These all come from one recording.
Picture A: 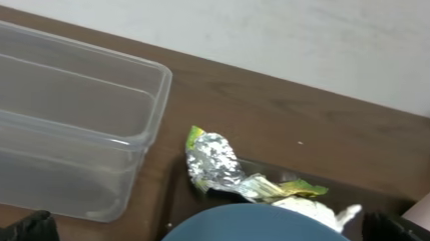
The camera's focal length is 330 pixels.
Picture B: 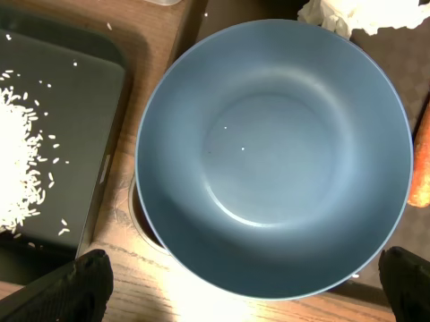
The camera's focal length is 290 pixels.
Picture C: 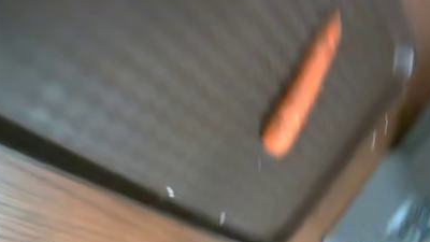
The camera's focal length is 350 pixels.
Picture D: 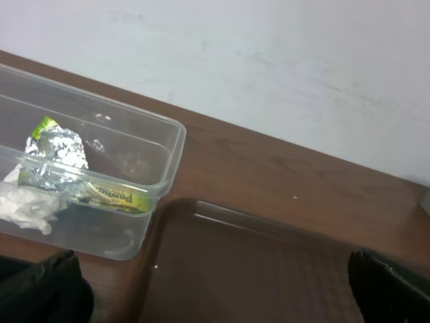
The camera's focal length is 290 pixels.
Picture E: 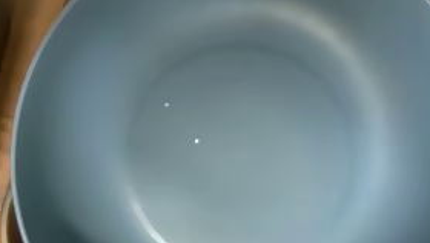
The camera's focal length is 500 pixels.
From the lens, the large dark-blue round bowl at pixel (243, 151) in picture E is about 0.253 m away.
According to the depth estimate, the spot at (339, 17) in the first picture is 0.572 m from the camera.
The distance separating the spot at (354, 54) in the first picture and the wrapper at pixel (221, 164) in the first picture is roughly 0.409 m.
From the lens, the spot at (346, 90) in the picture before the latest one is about 0.576 m away.
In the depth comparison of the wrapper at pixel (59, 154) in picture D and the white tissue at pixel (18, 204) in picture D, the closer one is the white tissue.
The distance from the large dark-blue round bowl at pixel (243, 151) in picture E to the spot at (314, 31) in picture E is 0.069 m.
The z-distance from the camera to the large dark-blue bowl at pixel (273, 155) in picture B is 0.249 m.
